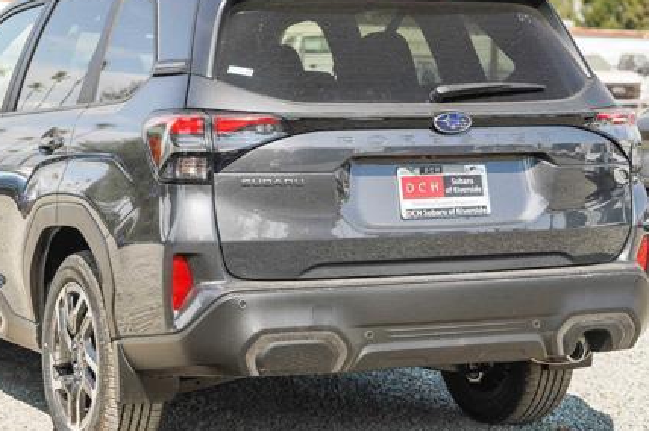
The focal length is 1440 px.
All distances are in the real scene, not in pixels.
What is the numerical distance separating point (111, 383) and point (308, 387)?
5.95ft

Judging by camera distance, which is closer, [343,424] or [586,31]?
[343,424]

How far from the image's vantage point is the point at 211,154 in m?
4.59

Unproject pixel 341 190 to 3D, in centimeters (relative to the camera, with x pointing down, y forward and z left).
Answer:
(-8, 473, -6)

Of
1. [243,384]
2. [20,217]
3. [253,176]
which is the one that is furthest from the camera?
[243,384]

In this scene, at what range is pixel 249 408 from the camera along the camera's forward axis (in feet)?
20.8

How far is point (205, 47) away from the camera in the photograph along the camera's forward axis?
4.77m

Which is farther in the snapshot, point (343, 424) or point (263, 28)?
point (343, 424)

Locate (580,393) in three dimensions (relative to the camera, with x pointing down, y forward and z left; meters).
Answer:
(0.84, 6.84, -1.20)

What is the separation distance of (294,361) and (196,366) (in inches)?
13.1

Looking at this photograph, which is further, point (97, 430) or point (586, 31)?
point (586, 31)

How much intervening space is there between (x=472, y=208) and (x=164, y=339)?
113cm

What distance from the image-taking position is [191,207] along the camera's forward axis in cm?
458

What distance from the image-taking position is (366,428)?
6.01 metres

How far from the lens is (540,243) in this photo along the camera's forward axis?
5.02 meters

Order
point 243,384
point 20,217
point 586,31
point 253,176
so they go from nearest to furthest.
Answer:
1. point 253,176
2. point 20,217
3. point 243,384
4. point 586,31

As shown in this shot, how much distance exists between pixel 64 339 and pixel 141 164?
109 cm

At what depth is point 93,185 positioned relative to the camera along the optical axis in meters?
5.10

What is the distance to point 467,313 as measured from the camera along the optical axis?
16.0ft

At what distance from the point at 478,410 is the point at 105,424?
1.76 meters

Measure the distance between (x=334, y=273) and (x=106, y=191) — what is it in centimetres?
88

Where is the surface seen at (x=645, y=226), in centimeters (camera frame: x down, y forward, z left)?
(4, 531, -117)

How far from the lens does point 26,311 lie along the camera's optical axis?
5.88 m
